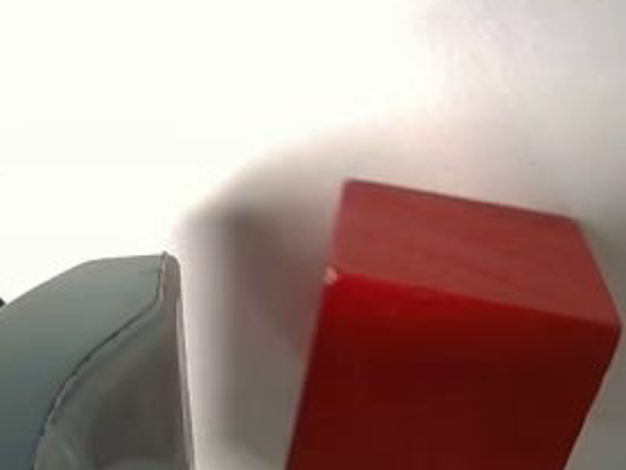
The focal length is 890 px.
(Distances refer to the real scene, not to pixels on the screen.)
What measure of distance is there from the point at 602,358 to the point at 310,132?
6.1 cm

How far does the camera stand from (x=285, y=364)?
17.5cm

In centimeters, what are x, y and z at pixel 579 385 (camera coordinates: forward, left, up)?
(12.7, -3.6, -2.1)

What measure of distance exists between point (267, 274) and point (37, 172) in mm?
48

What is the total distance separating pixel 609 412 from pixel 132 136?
4.04 inches

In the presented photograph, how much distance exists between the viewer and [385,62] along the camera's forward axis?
152 millimetres

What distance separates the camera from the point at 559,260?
0.462 ft

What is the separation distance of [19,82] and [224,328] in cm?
6.0

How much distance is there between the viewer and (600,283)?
0.447 feet

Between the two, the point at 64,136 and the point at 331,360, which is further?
the point at 64,136

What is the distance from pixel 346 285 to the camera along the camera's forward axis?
4.89 inches

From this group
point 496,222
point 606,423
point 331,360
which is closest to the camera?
point 331,360

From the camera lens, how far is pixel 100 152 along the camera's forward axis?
0.16 meters

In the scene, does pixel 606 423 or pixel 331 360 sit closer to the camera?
pixel 331 360

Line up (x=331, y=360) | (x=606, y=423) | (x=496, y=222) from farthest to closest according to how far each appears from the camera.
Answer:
(x=606, y=423) → (x=496, y=222) → (x=331, y=360)

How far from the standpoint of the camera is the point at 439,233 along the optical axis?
0.14 meters

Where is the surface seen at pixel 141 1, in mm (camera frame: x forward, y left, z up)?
(151, 29, 39)

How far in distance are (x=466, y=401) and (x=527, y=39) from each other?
5.9 centimetres

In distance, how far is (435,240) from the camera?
14.0 cm

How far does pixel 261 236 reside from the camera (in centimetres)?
16.5

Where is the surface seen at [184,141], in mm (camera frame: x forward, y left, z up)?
(159, 23, 17)
